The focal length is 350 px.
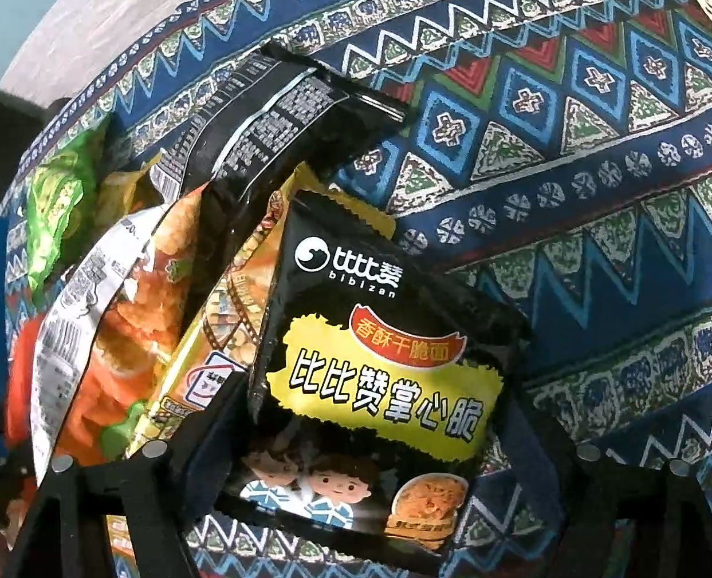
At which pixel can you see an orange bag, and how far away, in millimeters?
(116, 364), 105 millimeters

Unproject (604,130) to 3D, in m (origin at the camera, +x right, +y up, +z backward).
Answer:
(0.097, 0.062, -0.103)

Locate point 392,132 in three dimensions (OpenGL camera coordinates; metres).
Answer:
(0.015, 0.065, -0.137)

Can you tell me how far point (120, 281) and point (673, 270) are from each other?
0.199 metres

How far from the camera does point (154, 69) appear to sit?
0.175 m

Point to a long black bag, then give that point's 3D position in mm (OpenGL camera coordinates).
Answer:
[271, 118], at (-32, 63, -118)

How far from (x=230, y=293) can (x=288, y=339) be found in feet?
0.097

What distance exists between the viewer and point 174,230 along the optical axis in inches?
4.11

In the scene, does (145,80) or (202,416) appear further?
(145,80)

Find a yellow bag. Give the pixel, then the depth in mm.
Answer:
(213, 352), 108 mm

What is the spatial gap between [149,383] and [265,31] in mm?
186

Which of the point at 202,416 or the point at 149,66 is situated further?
the point at 149,66

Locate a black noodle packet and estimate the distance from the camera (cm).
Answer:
(385,364), 9.1 cm

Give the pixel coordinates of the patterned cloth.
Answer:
[614,204]

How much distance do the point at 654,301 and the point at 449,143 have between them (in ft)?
0.331

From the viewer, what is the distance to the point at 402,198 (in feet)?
0.440

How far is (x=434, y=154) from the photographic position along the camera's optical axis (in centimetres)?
13.1

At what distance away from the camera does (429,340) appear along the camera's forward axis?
92 millimetres

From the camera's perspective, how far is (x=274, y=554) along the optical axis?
0.397ft

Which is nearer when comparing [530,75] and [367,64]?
[530,75]

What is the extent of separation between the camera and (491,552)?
0.096m

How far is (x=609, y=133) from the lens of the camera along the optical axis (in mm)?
102
